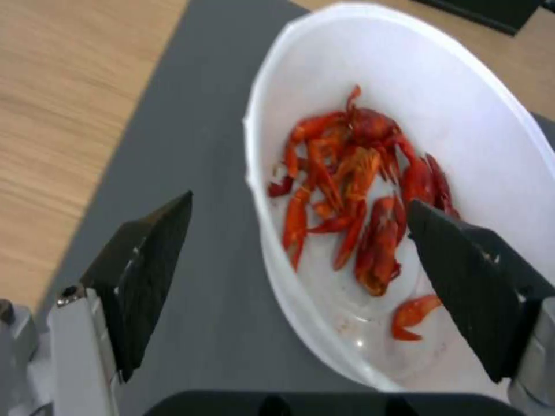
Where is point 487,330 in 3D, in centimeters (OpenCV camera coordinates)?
(6.2, 2.6, 8.1)

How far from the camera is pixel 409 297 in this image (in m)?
0.242

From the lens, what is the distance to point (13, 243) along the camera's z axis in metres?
0.199

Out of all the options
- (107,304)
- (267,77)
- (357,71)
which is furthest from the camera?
(357,71)

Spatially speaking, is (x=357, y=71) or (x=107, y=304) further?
(x=357, y=71)

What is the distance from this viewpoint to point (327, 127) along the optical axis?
262mm

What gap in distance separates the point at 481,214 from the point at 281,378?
195mm

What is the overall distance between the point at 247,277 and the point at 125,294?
0.488ft

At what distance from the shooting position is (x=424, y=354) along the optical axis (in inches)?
9.00

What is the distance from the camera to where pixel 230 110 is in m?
0.281

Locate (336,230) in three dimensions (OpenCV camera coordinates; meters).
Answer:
(0.050, 0.013, 0.238)

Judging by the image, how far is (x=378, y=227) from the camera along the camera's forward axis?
23.6cm

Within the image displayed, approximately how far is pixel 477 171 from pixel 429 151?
0.132 ft

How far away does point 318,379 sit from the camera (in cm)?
20.9

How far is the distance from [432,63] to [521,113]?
0.238 ft

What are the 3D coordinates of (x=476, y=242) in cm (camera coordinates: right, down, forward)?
(6.1, 0.8, 8.6)

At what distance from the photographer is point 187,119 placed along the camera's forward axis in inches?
10.49

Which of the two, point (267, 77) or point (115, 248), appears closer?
point (115, 248)

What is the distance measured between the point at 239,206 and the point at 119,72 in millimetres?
157

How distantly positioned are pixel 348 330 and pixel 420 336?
5.9 centimetres

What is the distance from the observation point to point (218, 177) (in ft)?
0.825

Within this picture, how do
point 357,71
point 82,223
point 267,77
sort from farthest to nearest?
point 357,71 > point 82,223 > point 267,77

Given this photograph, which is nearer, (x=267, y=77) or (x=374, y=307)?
(x=267, y=77)
